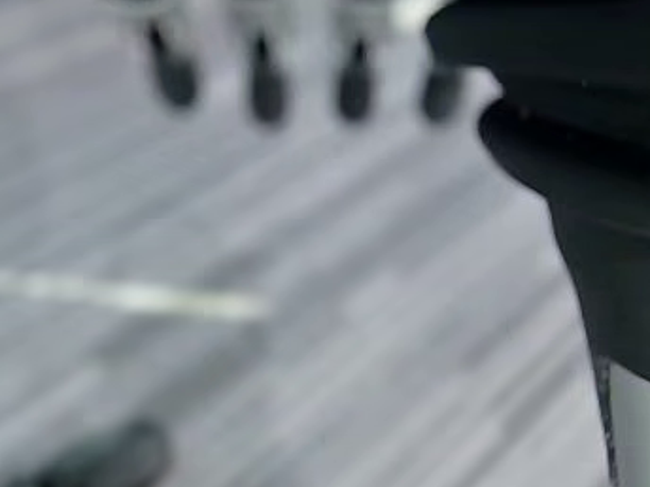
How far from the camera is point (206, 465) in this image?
603 mm

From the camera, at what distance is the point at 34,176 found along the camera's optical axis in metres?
0.62

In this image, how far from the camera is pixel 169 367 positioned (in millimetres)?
618

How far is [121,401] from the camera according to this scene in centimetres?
59.7

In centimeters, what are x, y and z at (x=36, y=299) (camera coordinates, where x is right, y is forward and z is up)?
(-28.5, 59.6, -5.5)

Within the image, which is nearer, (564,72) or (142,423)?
(564,72)

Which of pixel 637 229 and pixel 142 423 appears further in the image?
pixel 142 423

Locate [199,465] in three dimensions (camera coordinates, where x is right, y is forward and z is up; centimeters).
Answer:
(-12.5, 60.1, -22.1)

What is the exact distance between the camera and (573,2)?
0.199 ft

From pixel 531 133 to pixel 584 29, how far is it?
0.072ft

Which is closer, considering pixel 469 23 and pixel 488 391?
pixel 469 23

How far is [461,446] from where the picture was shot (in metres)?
0.68

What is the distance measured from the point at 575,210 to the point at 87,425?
1.946 feet

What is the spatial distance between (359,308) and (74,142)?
14.40 inches

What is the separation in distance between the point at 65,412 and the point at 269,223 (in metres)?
0.28

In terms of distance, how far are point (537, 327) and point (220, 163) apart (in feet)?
1.44

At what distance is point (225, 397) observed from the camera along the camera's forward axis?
0.63m

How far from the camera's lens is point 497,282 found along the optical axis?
744 millimetres

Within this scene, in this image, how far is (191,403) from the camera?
615 millimetres

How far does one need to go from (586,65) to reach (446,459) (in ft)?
2.20

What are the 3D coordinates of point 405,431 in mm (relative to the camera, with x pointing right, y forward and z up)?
(90, 667, -210)
